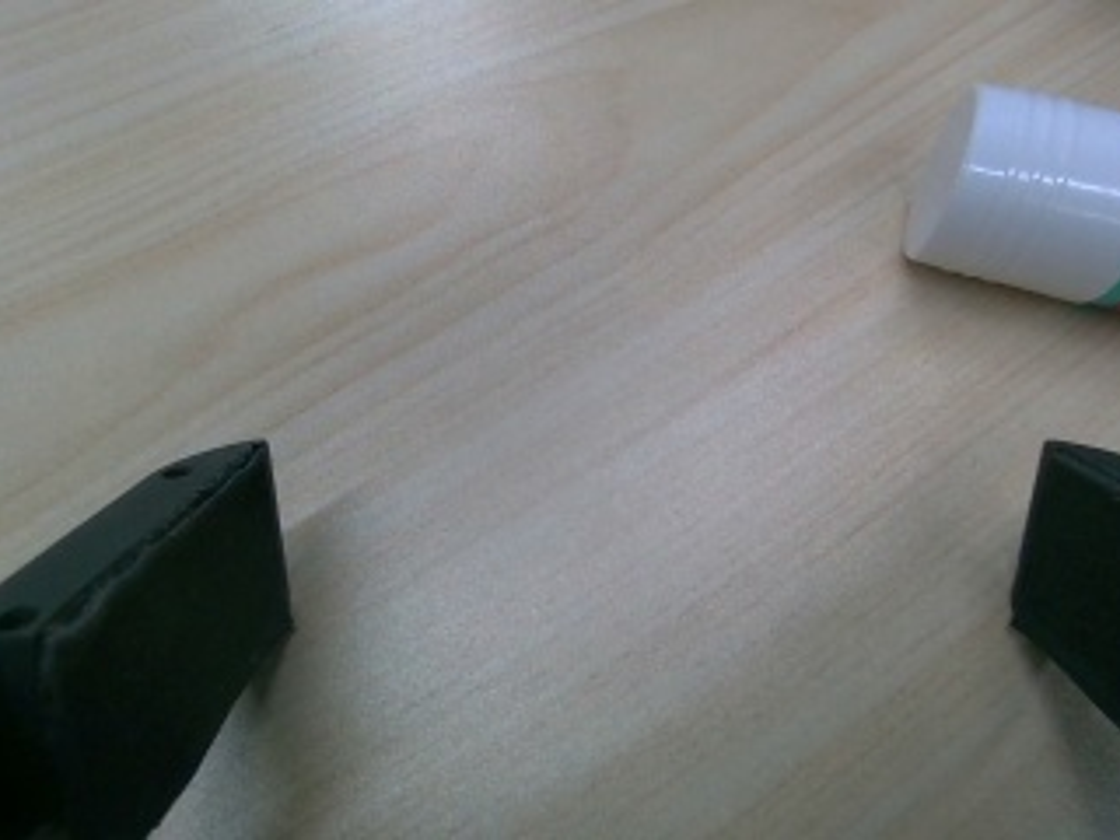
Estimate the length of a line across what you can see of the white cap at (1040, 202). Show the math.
Real size ≈ 2.5 cm
Edges: (1020, 284), (1065, 104)
Size in pixels = √((1065 - 1020)² + (284 - 104)²) = 186 px
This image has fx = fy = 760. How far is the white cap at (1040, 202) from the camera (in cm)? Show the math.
Distance = focal length · real size / size in pixels = 760 · 2.5 / 186 = 10.2 cm
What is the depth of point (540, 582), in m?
0.101
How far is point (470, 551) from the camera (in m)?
0.103
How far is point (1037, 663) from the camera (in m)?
0.096
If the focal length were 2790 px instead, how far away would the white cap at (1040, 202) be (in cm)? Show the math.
Distance = focal length · real size / size in pixels = 2790 · 2.5 / 186 = 37.5 cm
